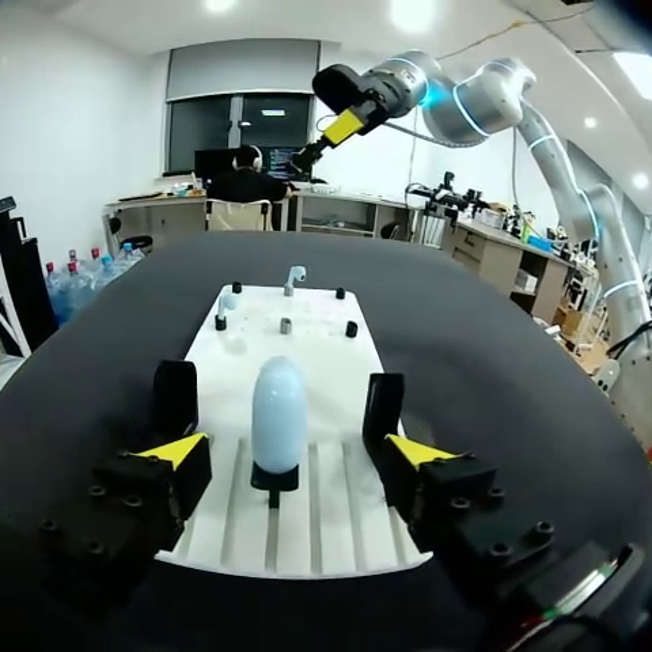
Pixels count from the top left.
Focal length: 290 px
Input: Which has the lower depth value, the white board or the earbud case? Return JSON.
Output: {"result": "earbud case"}
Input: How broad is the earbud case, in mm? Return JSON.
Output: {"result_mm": 22}
